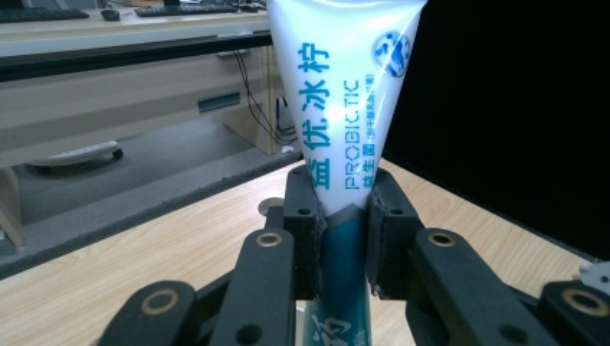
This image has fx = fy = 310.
What's the depth to the toothpaste tube near (346, 107)?
=> 82 millimetres.
What's the depth to the spot at pixel (245, 120)?
=> 1825 millimetres.
What's the depth to the spot at pixel (263, 147)?
=> 1798 millimetres.
What's the depth to the spot at pixel (84, 74)?
=> 1082 millimetres.
What's the depth to the spot at pixel (404, 208)?
=> 80 millimetres.
